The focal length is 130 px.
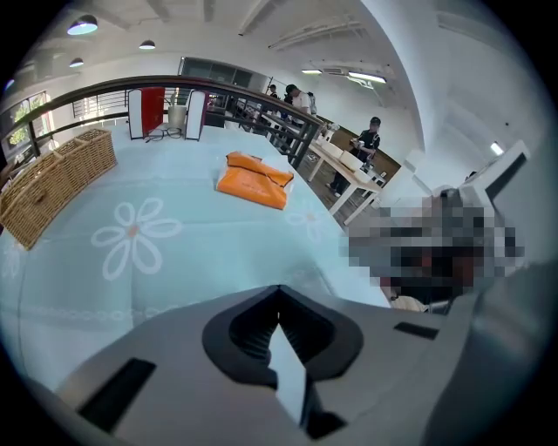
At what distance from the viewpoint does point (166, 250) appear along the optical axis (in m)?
0.152

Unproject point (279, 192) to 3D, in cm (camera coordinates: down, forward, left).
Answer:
(-6.6, 28.1, -0.1)

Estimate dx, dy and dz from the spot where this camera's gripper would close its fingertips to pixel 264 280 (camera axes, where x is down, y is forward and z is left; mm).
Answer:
(34, 76, 29)

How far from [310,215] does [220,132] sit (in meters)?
0.570

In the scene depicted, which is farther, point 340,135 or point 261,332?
point 340,135

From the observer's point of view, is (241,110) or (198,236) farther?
(241,110)

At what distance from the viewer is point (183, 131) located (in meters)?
0.384

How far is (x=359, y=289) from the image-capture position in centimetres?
23.8

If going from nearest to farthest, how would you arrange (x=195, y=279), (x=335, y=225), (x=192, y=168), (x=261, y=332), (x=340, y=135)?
1. (x=261, y=332)
2. (x=195, y=279)
3. (x=192, y=168)
4. (x=335, y=225)
5. (x=340, y=135)

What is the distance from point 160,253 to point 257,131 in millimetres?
2934

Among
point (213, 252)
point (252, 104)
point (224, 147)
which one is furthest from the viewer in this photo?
point (252, 104)

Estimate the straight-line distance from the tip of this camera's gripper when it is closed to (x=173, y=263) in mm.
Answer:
157

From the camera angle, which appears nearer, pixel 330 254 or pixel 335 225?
pixel 330 254

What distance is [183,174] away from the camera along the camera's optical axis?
10.29 inches

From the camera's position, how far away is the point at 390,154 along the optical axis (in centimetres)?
294.5

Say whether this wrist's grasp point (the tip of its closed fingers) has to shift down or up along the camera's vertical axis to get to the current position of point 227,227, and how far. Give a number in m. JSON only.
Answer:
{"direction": "up", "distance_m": 0.044}

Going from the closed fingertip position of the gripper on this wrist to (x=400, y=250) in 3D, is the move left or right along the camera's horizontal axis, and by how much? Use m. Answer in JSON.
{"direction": "right", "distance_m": 0.086}

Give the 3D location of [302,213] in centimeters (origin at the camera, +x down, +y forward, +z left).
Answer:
(-2.2, 33.4, -6.0)

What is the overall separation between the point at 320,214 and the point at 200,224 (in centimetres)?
29.9

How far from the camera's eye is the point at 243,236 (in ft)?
0.730

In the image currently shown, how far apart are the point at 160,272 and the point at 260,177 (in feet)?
0.787

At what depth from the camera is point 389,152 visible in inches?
116.01

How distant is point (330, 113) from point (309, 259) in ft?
18.287

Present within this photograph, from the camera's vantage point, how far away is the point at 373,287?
0.845 ft

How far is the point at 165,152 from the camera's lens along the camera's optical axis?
0.288 m

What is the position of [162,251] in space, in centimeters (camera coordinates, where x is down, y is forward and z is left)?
(4.2, 14.9, 16.5)

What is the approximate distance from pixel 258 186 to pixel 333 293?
0.257 meters
